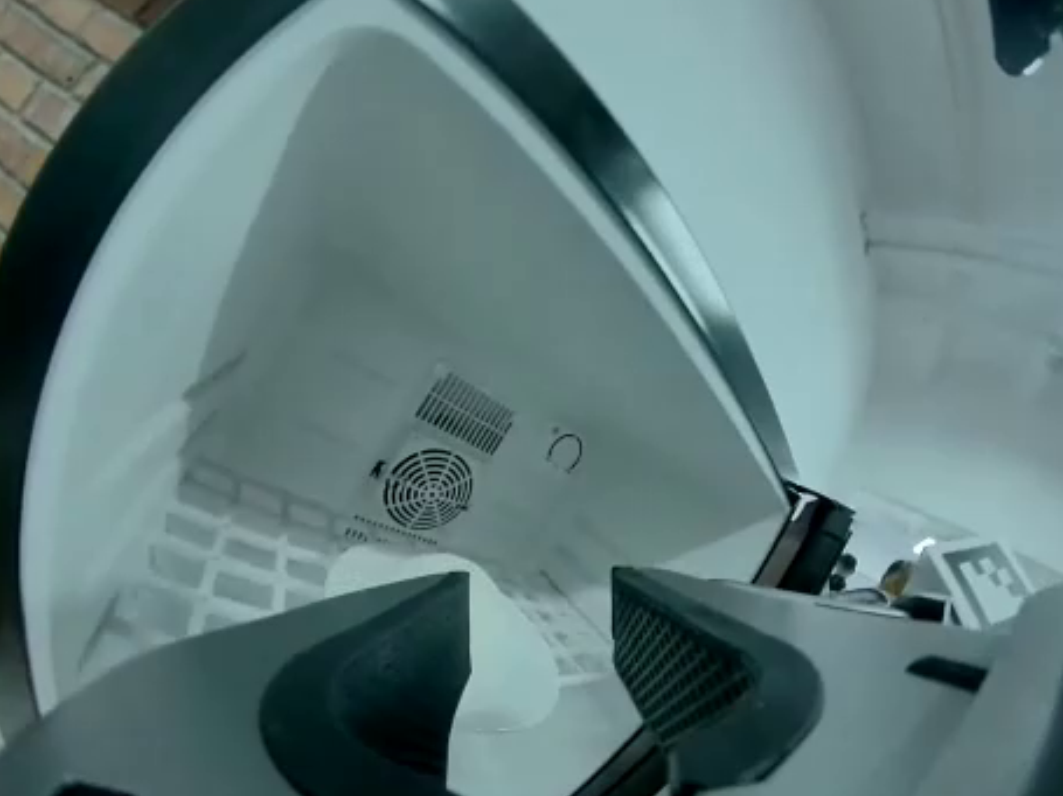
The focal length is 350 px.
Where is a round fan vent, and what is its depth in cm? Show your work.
Pixel: (421, 493)
Opposite edges: (381, 490), (473, 490)
Span in the image = 473 - 381 = 92 px
Real span ≈ 8.0 cm
Distance = focal length · real span / span in the image = 350 · 8.0 / 92 = 30.4 cm
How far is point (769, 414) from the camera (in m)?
0.166
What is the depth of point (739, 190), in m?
0.588
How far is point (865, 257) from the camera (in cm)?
133.2
